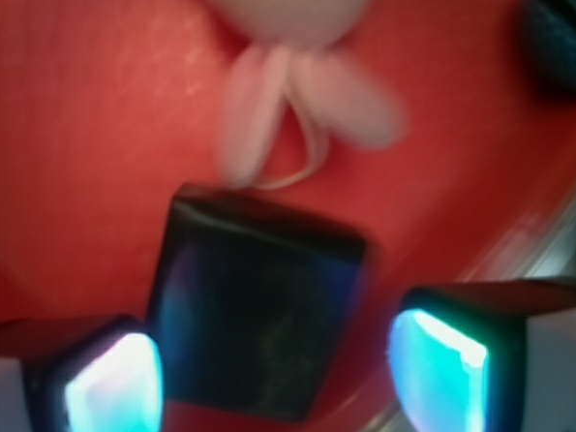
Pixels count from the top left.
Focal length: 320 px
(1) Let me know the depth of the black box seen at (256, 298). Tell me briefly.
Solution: About 2.6 in.
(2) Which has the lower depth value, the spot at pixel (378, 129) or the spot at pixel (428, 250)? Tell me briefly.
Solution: The spot at pixel (378, 129), by the look of it.
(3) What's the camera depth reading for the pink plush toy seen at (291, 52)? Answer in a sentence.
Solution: The camera is 2.6 in from the pink plush toy seen at (291, 52).
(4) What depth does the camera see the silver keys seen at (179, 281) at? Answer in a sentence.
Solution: No silver keys in view, so I can't say.
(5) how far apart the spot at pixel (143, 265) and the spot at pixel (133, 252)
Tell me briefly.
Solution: Just about 0.2 in.
